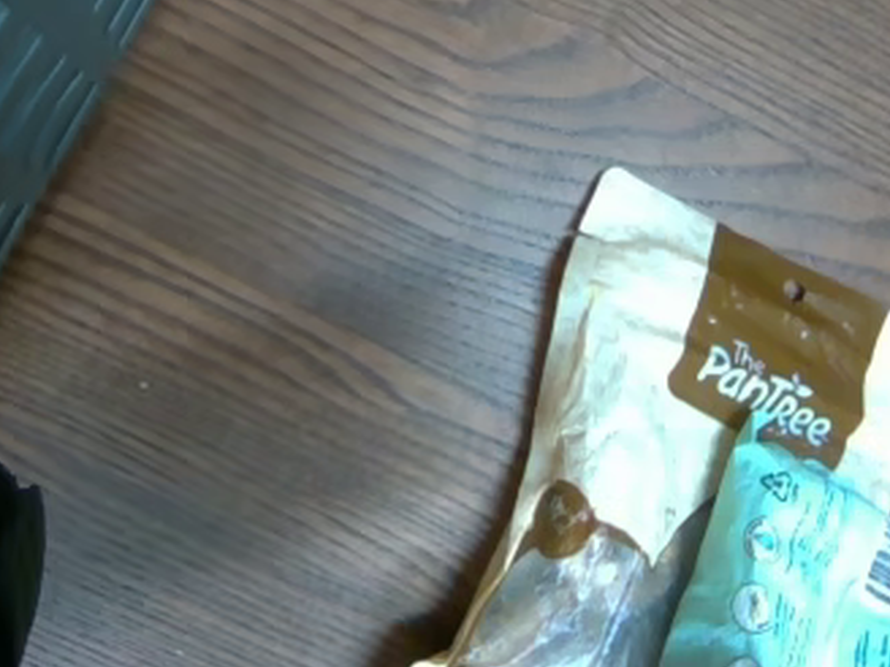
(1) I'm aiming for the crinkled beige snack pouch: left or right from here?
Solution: Right, no doubt.
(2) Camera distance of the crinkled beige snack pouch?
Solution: Around 11.1 inches.
